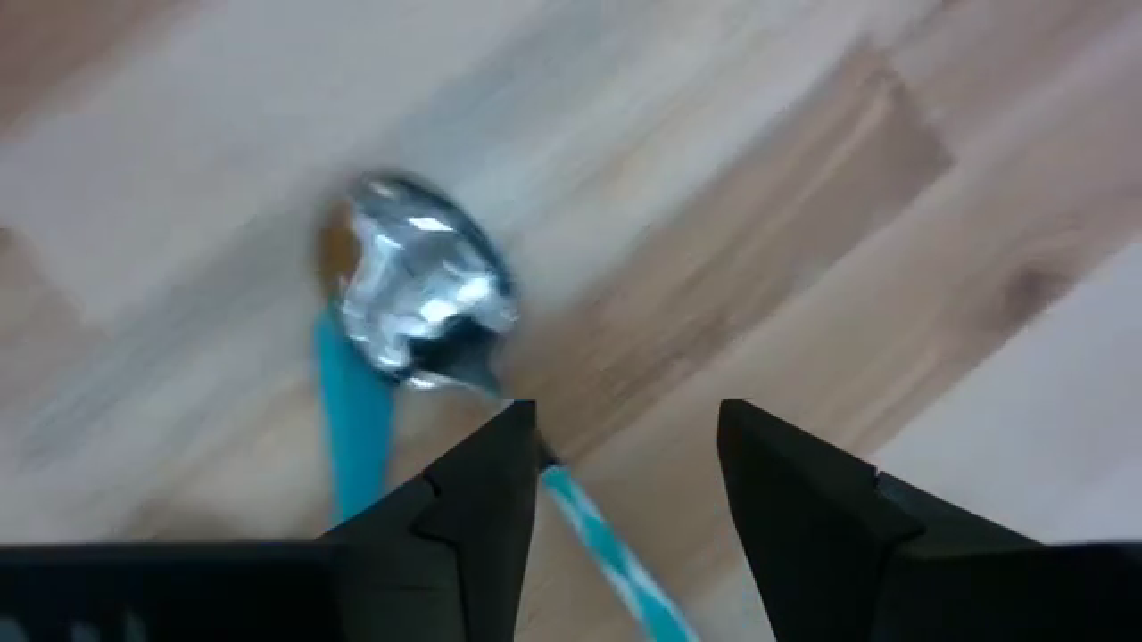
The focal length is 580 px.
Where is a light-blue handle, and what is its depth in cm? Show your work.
Location: (354, 389)
Edge pixels: (327, 416), (391, 408)
Size in pixels = sqrt((391 - 327)**2 + (416 - 408)**2) = 64 px
Actual size ~ 1.4 cm
Depth = focal length * actual size / size in pixels = 580 * 1.4 / 64 = 12.7 cm
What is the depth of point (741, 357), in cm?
13.9
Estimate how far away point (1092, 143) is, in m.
0.15
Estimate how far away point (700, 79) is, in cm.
13.8
